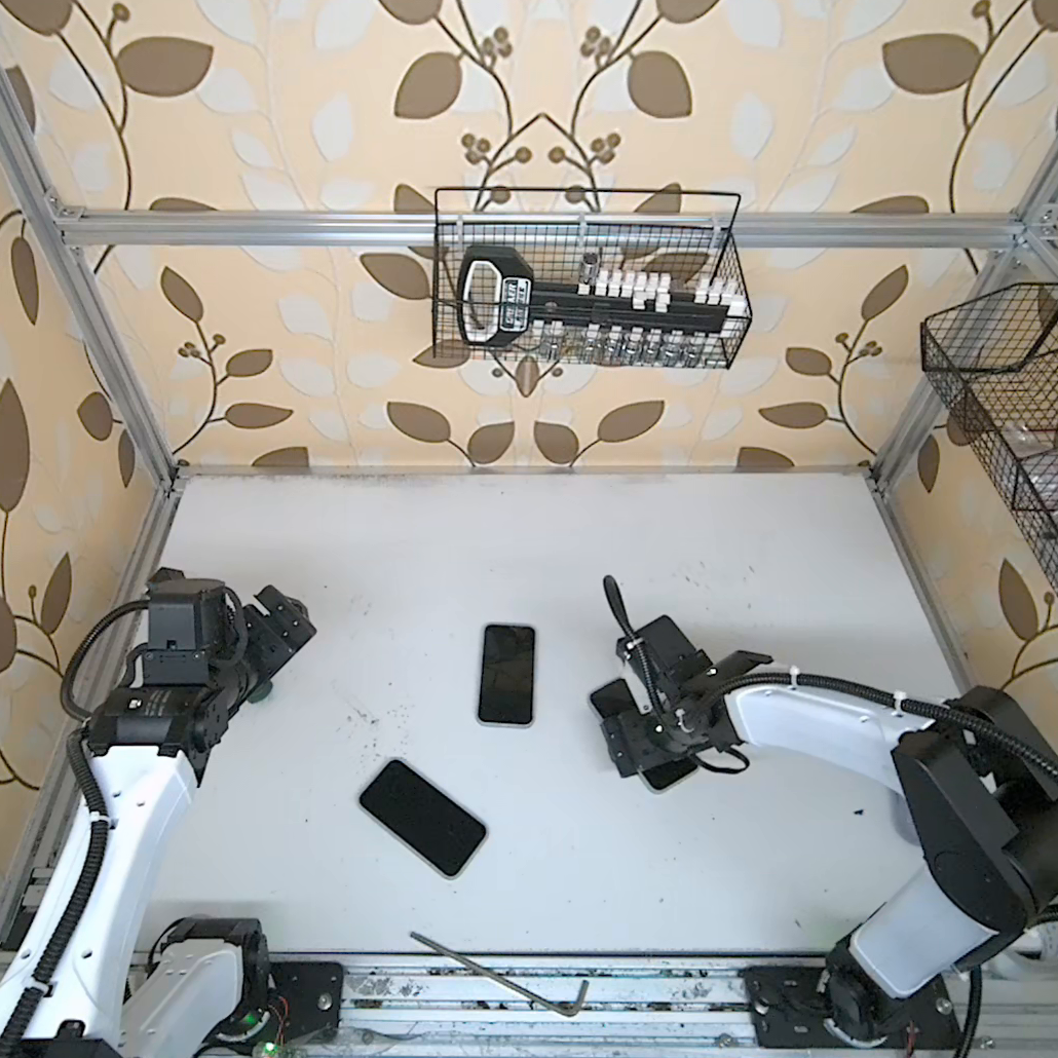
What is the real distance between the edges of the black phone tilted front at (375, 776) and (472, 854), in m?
0.143
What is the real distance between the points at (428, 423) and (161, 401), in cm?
41.3
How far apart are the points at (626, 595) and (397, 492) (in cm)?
50.4
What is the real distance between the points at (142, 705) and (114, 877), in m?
0.129
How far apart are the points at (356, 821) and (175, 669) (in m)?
0.372
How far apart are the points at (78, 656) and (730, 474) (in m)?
0.979
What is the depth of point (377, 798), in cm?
88.7
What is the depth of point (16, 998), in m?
0.404
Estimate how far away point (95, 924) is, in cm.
43.5
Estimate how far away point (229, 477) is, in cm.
123.2
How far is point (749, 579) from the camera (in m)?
1.093
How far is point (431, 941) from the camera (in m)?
0.791
